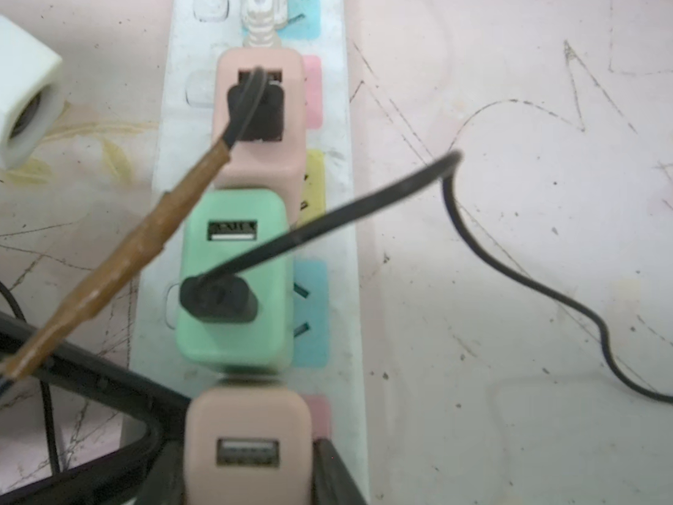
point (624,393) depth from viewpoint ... 19.2cm.
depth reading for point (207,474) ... 7.8cm.
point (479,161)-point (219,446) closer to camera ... Point (219,446).
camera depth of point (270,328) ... 9.2cm.
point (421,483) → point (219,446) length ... 10.9cm.
